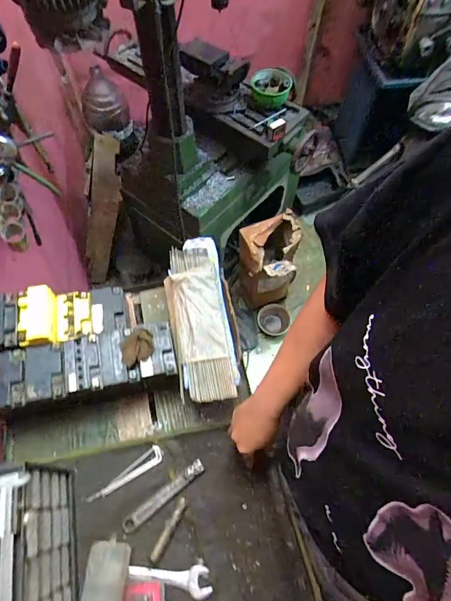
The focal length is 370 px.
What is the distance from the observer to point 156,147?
1.185m

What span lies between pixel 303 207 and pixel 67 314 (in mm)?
1357

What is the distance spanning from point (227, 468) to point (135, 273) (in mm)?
1179

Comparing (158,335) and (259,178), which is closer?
(158,335)

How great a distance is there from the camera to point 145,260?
1688mm

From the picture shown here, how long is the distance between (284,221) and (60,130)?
1109 millimetres

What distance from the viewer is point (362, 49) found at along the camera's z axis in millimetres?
1693

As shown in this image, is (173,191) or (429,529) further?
(173,191)

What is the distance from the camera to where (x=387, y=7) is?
136.2 cm

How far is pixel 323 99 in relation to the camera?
1.971 metres

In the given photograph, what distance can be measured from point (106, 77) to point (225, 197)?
0.882 meters

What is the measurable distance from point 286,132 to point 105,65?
33.66 inches

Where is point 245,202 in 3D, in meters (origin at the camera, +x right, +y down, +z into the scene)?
(0.076, -0.362, 1.386)

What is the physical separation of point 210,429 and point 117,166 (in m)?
1.291

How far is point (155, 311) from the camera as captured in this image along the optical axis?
0.866 meters

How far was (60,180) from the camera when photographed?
184.2 cm

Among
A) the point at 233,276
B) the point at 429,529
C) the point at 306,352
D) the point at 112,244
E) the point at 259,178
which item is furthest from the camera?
the point at 233,276

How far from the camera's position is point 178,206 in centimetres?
128.7

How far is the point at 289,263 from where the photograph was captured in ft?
4.401

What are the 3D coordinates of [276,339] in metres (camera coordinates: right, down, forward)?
(0.225, 0.172, 1.635)

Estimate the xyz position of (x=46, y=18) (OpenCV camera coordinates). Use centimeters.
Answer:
(-34.1, -53.6, 71.2)

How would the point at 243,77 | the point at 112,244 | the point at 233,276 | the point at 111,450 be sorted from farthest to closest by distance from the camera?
the point at 233,276 → the point at 112,244 → the point at 243,77 → the point at 111,450

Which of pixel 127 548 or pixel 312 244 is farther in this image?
pixel 312 244
